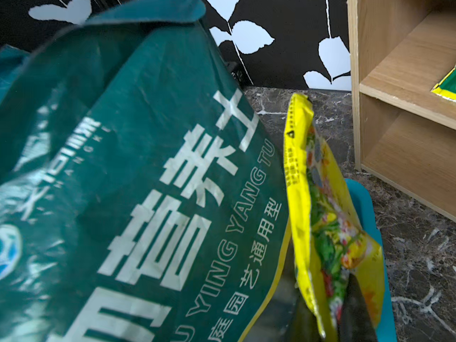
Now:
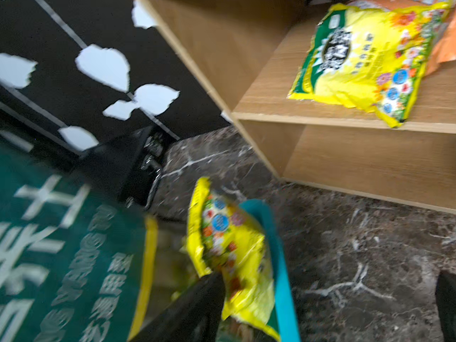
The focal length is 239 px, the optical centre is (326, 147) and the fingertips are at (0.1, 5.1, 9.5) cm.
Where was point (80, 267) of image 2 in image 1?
[245, 201]
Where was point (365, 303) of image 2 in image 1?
[432, 331]
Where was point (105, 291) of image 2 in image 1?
[259, 235]
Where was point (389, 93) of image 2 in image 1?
out of view
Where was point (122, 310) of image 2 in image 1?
[268, 262]
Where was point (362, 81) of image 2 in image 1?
out of view
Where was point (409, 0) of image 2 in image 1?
out of view
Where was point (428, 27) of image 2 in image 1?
out of view
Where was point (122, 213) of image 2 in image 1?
[277, 154]
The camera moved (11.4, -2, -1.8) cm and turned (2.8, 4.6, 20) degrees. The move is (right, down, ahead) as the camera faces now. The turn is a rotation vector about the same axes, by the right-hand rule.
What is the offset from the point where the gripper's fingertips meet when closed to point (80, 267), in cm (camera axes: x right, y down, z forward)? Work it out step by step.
Match in image 1: (245, 201)
Lens distortion: small
Corrected for the turn = (245, 201) rotated by (-2.8, -4.6, -20) degrees = (249, 244)
Disparity in x = 249 - 80 = 169 px
Pixels from centre = 249 - 326 = -77 px
Depth = (focal length * move right - pixels from centre * move ahead) / disparity = (239 * 11.4 - (-77) * (-1.8)) / 169 = (2724.6 - 138.6) / 169 = 2586 / 169 = 15.3 cm
Right of the camera: about -15.8 cm
Down from the camera: about 7.2 cm
Offset = (right, down, depth) - fingertips = (-15.8, 7.2, 15.3) - (0.1, 5.1, 9.5) = (-15.9, 2.1, 5.8) cm
Between the fingers? no
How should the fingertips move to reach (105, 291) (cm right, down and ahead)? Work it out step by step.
Match in image 1: (259, 235)
Lens distortion: small
Corrected for the turn = (259, 235) rotated by (-2.8, -4.6, -20) degrees = (275, 272)
Disparity in x = 275 - 105 = 170 px
Pixels from centre = 275 - 326 = -51 px
Depth = (focal length * move right - pixels from centre * move ahead) / disparity = (239 * 11.4 - (-51) * (-1.8)) / 170 = (2724.6 - 91.8) / 170 = 2632.8 / 170 = 15.5 cm
Right of the camera: about -14.4 cm
Down from the camera: about 8.8 cm
Offset = (right, down, depth) - fingertips = (-14.4, 8.8, 15.5) - (0.1, 5.1, 9.5) = (-14.5, 3.7, 6.0) cm
Between the fingers? no
